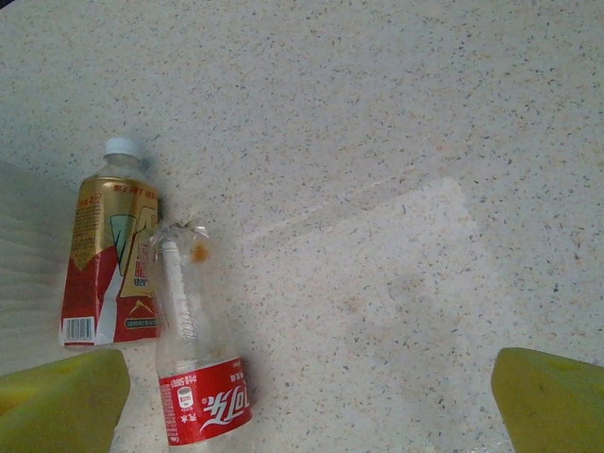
> In three-dimensional space, how far apart are the point at x=495, y=196 and the point at x=106, y=37 (inches)? Tell me briefly.
It comes to 17.4 inches.
> quick check: the point at x=106, y=37 or the point at x=95, y=427 closer to cam? Tell me briefly.
The point at x=95, y=427 is nearer the lens.
> is the point at x=456, y=174 closer than 5 inches to the camera
Nope.
> Estimate how far from the lens the point at x=421, y=438 is. Answer in inches. Tell me briefly.
Depth: 10.3 inches.
> Tell me whether the point at x=334, y=380 is closer to the camera than the point at x=146, y=104.
Yep.
> Depth estimate for the point at x=495, y=196, please. Answer in inches. Tell me briefly.
It's 10.9 inches away.
> Distance of the point at x=421, y=438 relative to the point at x=95, y=427 (inches)? Tell me briefly.
About 9.8 inches.
